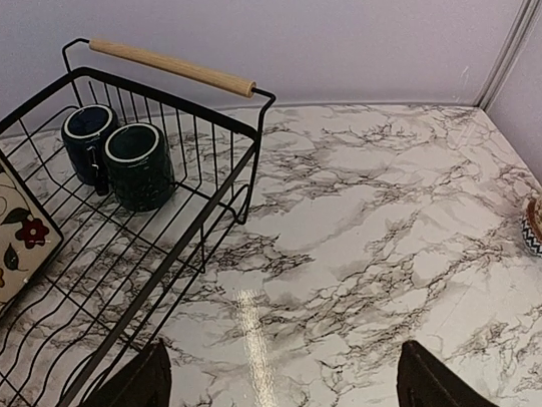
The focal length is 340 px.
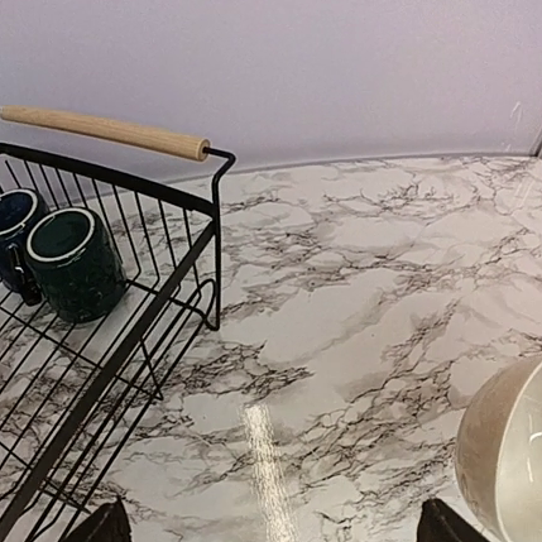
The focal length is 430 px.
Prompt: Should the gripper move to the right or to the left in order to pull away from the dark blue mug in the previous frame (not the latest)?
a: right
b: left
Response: a

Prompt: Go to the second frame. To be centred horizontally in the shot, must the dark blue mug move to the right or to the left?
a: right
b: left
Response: a

